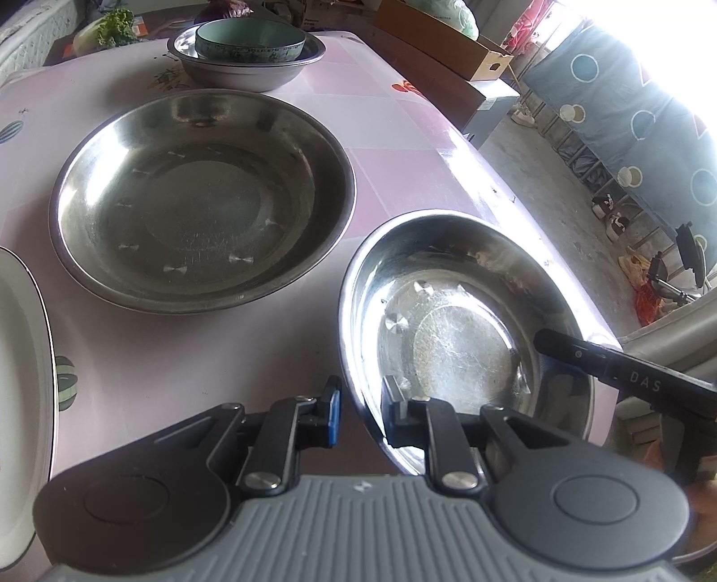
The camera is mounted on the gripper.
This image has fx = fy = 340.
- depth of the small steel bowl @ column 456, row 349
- 20.2 centimetres
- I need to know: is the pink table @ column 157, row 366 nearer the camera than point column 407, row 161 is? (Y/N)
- Y
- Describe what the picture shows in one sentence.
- A black two-fingered gripper is at a tilted shiny metal basin on a pink table, with other bowls and basins nearby and a cluttered room behind.
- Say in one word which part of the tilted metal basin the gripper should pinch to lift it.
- Rim
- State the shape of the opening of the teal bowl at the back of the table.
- Round, like a circle
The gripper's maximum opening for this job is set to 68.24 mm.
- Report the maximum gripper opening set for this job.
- The maximum gripper opening is set to 68.24 mm.
